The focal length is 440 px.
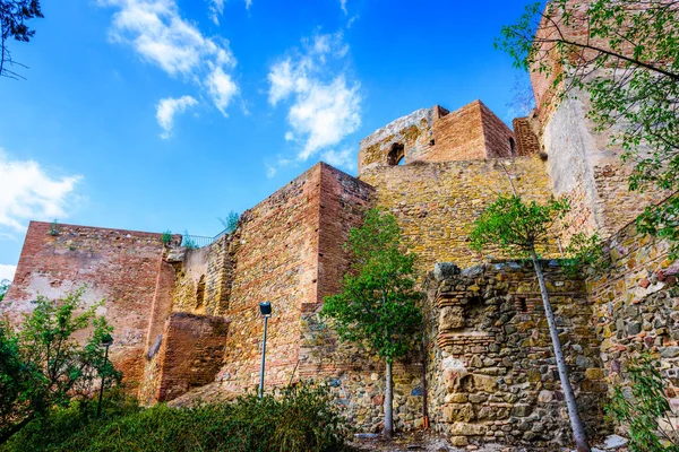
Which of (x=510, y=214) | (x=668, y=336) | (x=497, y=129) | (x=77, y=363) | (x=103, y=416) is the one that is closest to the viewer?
(x=668, y=336)

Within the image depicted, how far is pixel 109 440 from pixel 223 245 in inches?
346

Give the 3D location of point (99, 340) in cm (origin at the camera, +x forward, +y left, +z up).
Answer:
(1173, 637, -304)

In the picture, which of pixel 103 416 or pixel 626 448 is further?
pixel 103 416

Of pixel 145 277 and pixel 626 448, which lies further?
pixel 145 277

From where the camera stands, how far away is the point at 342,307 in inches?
314

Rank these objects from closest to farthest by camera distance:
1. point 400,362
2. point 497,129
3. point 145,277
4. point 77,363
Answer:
1. point 400,362
2. point 77,363
3. point 497,129
4. point 145,277

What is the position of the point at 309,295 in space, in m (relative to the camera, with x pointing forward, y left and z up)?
(10.32, 0.70, -1.62)

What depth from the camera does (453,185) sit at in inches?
512

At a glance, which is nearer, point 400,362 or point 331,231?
point 400,362

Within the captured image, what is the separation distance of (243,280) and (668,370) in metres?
10.8

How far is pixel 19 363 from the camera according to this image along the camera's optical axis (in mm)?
7531

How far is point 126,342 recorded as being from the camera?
58.2 ft

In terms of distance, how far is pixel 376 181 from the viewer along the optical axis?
13.6 metres

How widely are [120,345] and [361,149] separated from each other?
1327cm

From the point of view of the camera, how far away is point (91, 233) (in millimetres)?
19562

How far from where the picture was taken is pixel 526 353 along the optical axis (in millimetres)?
6035

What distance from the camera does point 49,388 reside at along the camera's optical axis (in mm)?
9102

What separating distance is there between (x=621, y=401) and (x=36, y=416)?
9.67 meters

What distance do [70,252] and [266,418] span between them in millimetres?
17056

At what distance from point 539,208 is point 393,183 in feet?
23.6

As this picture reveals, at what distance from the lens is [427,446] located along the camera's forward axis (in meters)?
6.12

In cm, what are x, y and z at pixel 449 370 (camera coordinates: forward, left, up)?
(616, -153, -201)
